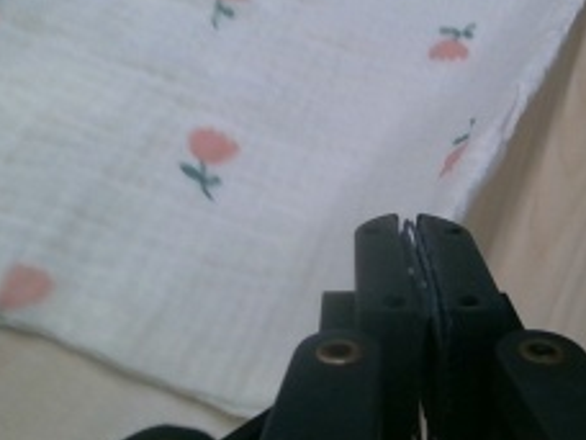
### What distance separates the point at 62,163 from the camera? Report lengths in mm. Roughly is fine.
193 mm

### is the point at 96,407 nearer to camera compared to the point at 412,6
yes

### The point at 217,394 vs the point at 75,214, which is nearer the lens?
the point at 217,394

